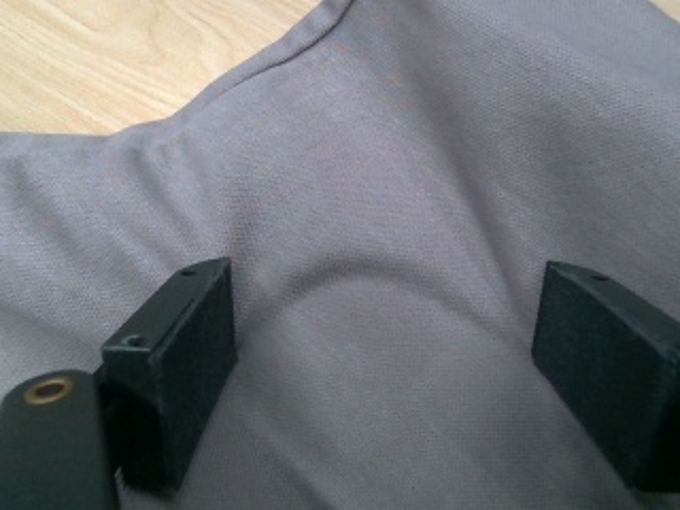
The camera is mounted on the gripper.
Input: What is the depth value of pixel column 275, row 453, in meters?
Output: 0.080 m
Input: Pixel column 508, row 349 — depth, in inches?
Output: 3.5 in
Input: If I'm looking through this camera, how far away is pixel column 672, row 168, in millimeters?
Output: 82 mm
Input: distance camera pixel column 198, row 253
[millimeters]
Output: 91 mm
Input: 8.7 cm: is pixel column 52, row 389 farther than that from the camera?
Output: No
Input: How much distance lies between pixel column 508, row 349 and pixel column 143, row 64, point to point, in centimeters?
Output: 15.5 cm
